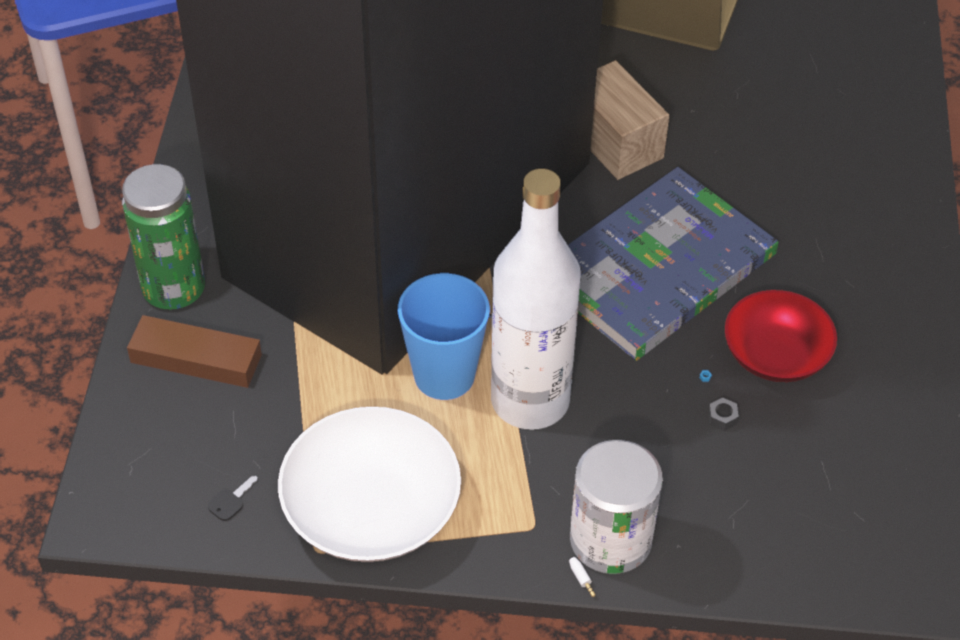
[request] Give the true size of the cup seen at 444,320 along its longest axis. Answer in metres. Digits only.
[reply] 0.12
[request] Can I get the width of the cup seen at 444,320 (metres)? Digits only.
[reply] 0.07
[request] What width must the gripper clear to close on the block seen at 194,351 (metres)? Digits only.
[reply] 0.05
[request] Is the bowl seen at 780,335 small enough across to fit a 0.14 m opening?
[reply] Yep.
[request] What length does the block seen at 194,351 have (metres)? Digits only.
[reply] 0.13
